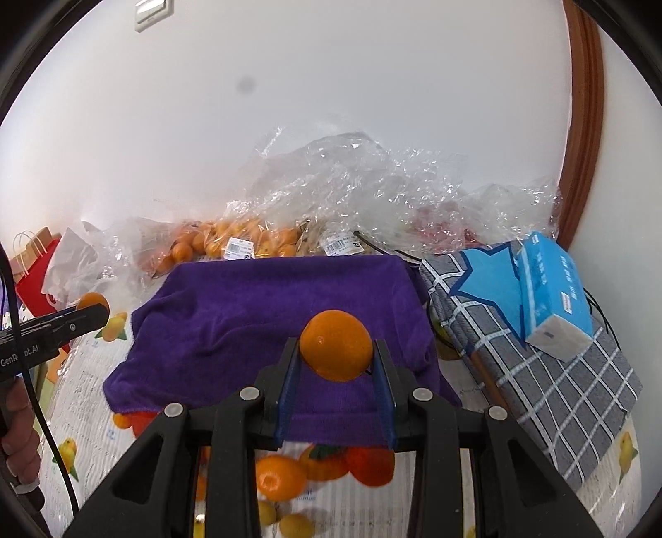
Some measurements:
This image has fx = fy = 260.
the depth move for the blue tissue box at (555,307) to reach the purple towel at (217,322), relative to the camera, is farther
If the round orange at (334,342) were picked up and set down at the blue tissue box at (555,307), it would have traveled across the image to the right.
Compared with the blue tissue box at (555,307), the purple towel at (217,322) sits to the left in the photo.
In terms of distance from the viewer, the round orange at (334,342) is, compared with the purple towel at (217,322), closer.
